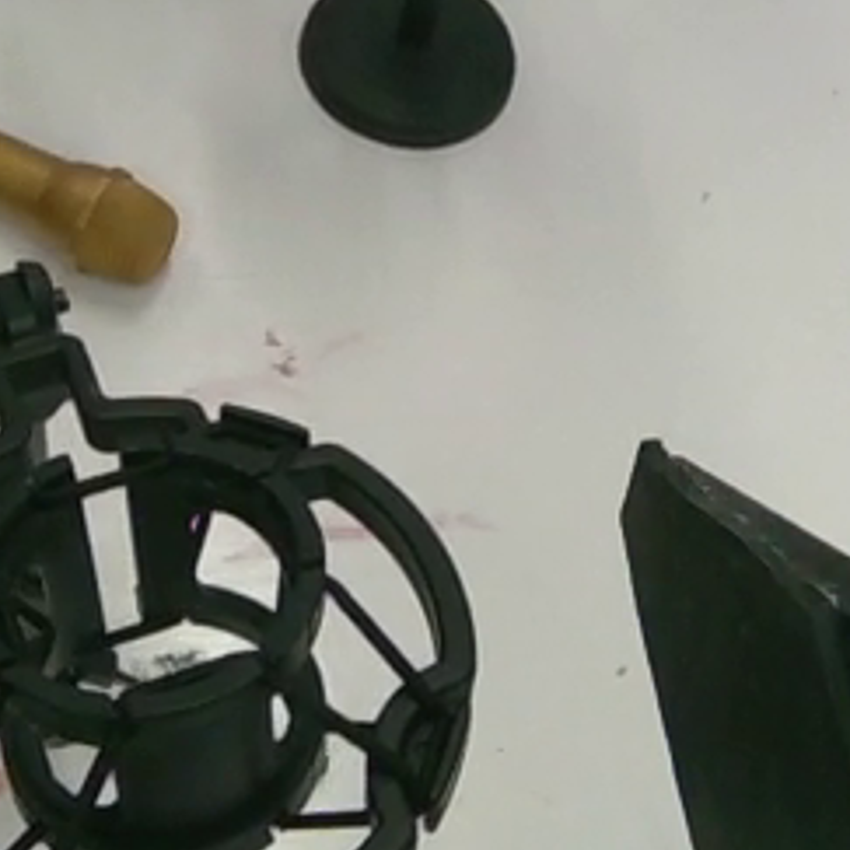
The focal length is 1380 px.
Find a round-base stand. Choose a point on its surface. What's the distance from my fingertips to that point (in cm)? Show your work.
Where the fingertips would meet: pixel (233, 493), depth ~ 14.9 cm
Round-base stand: pixel (407, 85), depth ~ 68.1 cm
Ahead = object depth - fingertip depth = 68.1 - 14.9 = 53.2 cm
Right of the fingertips ~ 6.4 cm
Down from the fingertips ~ -13.1 cm
Straight-line distance = sqrt(ahead**2 + right**2 + down**2) = sqrt(53.2**2 + 6.4**2 + (-13.1)**2) = 55.2 cm
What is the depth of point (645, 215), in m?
0.676
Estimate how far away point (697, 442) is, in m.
0.616
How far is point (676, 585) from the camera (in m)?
0.131
